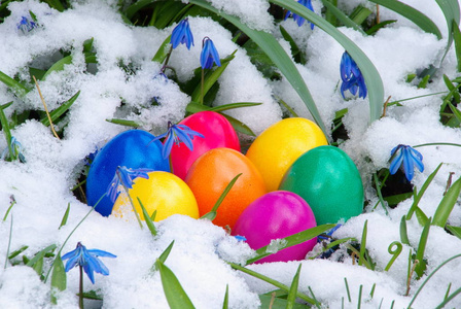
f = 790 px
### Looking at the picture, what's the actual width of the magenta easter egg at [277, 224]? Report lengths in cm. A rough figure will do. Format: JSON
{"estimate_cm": 4}

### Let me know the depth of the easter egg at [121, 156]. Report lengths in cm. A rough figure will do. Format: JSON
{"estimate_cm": 46}

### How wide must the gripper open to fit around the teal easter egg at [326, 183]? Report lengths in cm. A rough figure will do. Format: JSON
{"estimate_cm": 5}

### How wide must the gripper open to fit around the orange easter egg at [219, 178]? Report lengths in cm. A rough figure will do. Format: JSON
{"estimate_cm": 4}

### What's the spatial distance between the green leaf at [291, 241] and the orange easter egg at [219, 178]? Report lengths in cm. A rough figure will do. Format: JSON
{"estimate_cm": 7}

